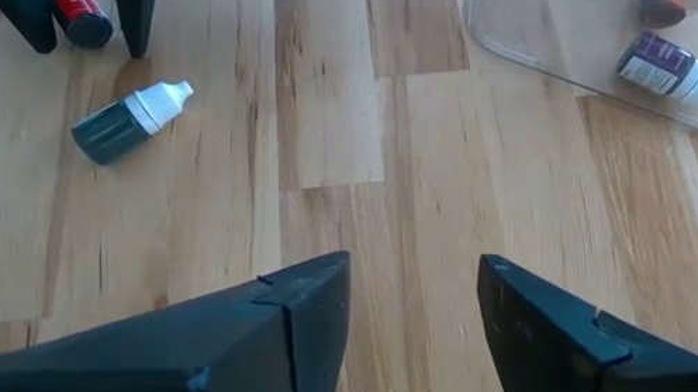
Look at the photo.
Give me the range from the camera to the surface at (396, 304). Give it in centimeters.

The camera is 17.1 centimeters from the surface at (396, 304).

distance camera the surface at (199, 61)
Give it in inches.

It's roughly 8.4 inches from the lens.

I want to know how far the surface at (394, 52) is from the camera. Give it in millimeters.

I'd estimate 208 millimeters.

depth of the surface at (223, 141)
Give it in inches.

7.8 inches, roughly.

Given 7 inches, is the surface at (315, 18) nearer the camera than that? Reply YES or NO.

NO

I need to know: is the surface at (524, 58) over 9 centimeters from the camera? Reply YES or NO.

YES

